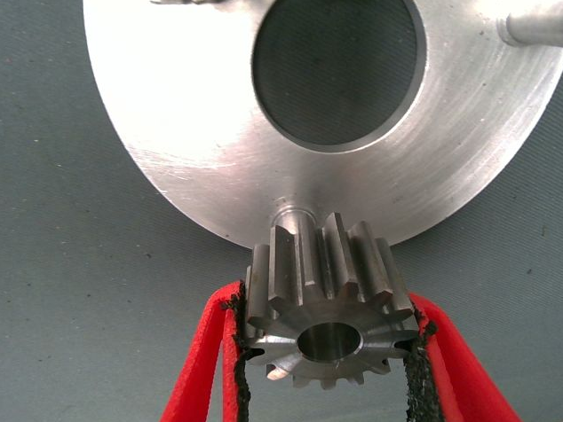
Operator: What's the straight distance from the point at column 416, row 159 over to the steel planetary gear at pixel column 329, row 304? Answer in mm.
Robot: Somewhere around 66 millimetres.
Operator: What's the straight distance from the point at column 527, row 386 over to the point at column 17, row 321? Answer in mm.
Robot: Somewhere around 276 millimetres.
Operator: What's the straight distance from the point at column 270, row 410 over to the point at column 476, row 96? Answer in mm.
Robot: Somewhere around 191 millimetres.
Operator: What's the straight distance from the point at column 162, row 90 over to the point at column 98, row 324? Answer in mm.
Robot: Somewhere around 109 millimetres.
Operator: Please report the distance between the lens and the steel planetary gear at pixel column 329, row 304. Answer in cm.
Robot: Its depth is about 7.4 centimetres.
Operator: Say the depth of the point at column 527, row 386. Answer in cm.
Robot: 20.5 centimetres from the camera.
